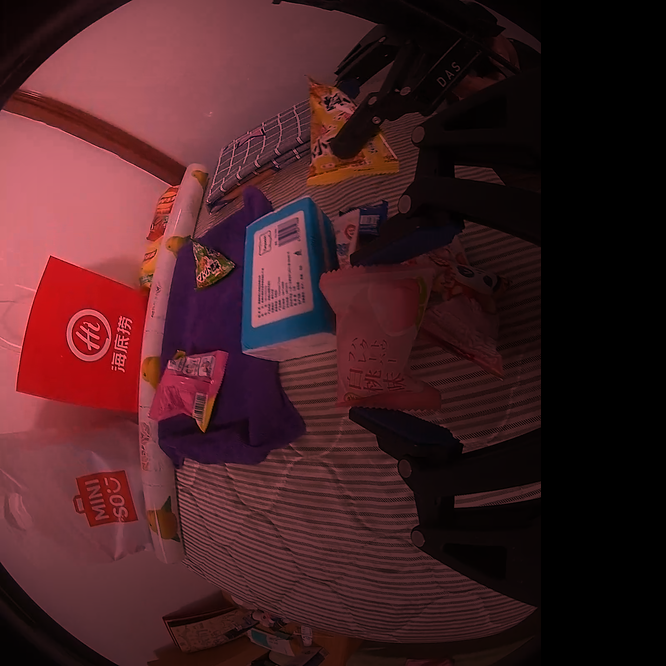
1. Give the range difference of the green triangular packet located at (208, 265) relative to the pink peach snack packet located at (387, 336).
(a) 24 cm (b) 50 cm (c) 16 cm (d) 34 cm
a
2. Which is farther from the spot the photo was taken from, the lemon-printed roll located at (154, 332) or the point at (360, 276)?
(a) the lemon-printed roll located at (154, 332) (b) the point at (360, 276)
a
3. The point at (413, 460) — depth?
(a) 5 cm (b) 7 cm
b
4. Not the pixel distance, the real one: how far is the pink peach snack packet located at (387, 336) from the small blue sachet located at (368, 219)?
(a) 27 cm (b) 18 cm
b
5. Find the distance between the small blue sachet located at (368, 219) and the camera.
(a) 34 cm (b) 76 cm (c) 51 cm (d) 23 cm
d
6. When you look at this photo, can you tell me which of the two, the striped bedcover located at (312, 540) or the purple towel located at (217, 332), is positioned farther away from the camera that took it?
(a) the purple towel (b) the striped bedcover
a
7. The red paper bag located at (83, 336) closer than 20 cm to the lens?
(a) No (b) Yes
a
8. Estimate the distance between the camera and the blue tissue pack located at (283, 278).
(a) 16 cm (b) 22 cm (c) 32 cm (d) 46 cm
b
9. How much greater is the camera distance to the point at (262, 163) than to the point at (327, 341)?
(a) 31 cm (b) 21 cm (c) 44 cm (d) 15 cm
d
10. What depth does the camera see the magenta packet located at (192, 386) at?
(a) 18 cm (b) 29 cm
b
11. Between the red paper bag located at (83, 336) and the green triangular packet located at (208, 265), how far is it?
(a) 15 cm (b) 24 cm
b
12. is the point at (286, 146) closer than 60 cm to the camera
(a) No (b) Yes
b
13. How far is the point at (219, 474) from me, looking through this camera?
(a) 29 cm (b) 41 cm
a
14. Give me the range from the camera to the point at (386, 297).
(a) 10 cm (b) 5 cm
a
